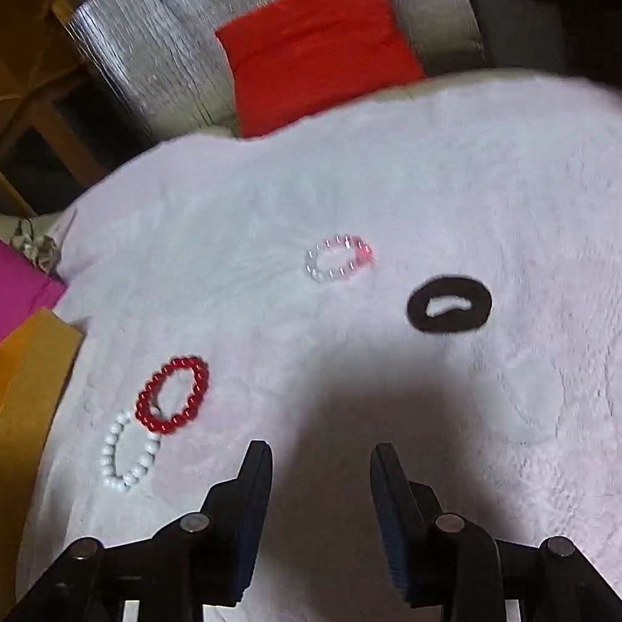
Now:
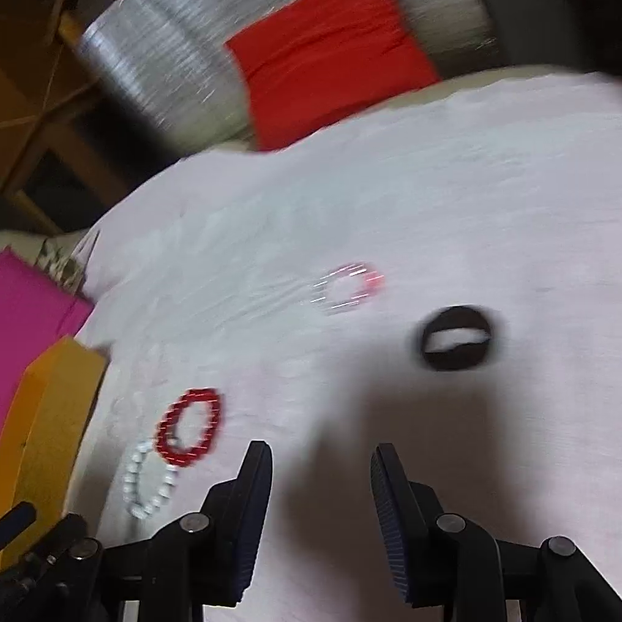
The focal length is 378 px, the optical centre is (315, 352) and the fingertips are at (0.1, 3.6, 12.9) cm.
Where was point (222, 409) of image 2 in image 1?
[208, 376]
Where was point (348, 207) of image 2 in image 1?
[337, 188]
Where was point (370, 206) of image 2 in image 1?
[360, 187]
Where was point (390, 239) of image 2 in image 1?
[382, 215]
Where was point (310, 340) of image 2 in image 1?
[301, 306]
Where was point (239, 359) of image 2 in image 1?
[226, 327]
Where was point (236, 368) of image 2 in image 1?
[222, 335]
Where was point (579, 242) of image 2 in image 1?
[565, 224]
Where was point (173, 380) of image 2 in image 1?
[155, 350]
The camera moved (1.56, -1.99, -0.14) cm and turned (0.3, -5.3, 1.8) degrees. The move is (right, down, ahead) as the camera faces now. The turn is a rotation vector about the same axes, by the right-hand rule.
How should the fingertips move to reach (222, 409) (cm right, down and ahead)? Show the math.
Match in image 1: (208, 376)
Lens distortion: small
Without the rotation = (208, 376) rotated by (-0.3, 5.3, -1.8) degrees = (246, 380)
Parallax in y = 380 - 409 = -29 px
Pixels from centre = 380 - 352 = 28 px
Depth = (focal length × move down - pixels from centre × move ahead) / parallax = (378 × (-1.99) - 28 × (-0.14)) / (-29) = (-752.22 - (-3.92)) / (-29) = -748.3 / (-29) = 25.8 cm
Right of the camera ≈ -6.6 cm
Down from the camera ≈ 4.0 cm
Offset = (right, down, depth) - fingertips = (-6.6, 4.0, 25.8) - (0.1, 3.6, 12.9) = (-6.7, 0.4, 12.9) cm
Between the fingers? no
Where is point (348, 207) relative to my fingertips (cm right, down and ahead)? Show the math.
Match in image 1: (337, 188)
Lens distortion: too large to triangulate
Depth ≈ 31.9 cm
Right of the camera ≈ 2.9 cm
Down from the camera ≈ -13.0 cm
Offset = (right, down, depth) - fingertips = (2.9, -13.0, 31.9) - (0.1, 3.6, 12.9) = (2.8, -16.6, 19.0) cm
Between the fingers? no
